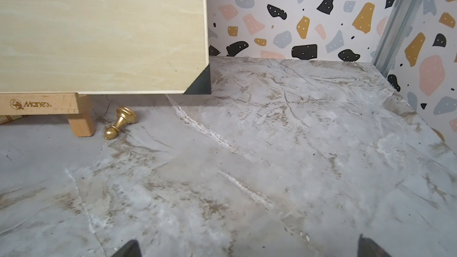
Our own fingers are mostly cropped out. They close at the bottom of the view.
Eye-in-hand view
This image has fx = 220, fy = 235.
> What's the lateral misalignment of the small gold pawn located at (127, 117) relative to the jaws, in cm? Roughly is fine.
Left: 15 cm
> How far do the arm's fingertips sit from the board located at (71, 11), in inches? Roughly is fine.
~11 in
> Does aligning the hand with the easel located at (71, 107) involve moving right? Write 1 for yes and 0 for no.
0
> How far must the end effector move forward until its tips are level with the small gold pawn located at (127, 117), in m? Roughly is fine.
~0.18 m
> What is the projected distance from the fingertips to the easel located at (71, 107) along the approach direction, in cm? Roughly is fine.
~15 cm
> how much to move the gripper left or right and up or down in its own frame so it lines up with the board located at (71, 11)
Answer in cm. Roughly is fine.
Left: 18 cm and up: 9 cm
